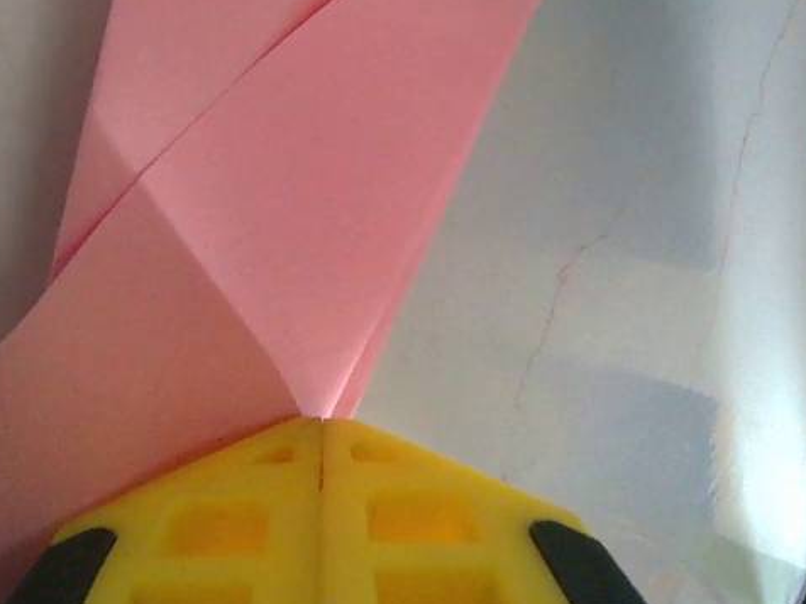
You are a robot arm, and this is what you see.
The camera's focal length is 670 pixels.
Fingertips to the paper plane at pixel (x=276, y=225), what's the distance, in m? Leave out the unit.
0.033

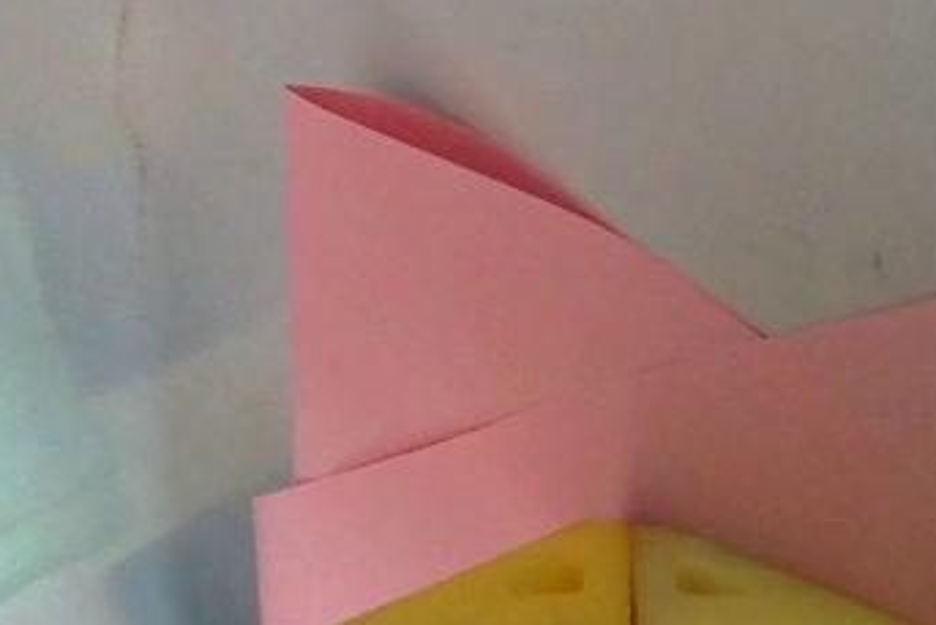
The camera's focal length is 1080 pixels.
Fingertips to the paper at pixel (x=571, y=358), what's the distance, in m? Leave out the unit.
0.022

